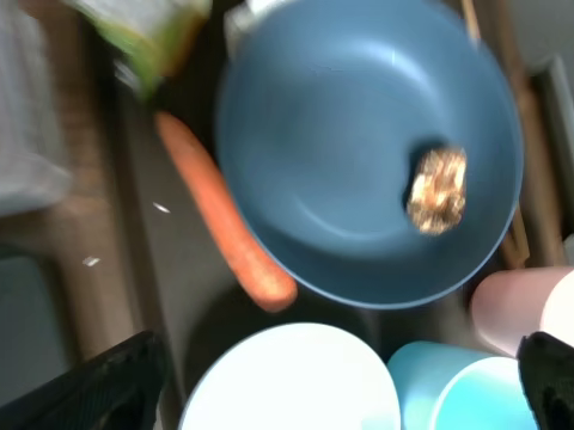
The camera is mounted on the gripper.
**When handing tools across in bottom-to-top image order, which of the blue cup or the carrot passes over last?**
The carrot

**Suppose the image were accidentally flipped horizontally. Would the blue cup then show up to the left or right of the carrot?**
Left

**Spin the picture half a turn in its own plane. Which side of the blue cup is the carrot on then, right or left?**
Right

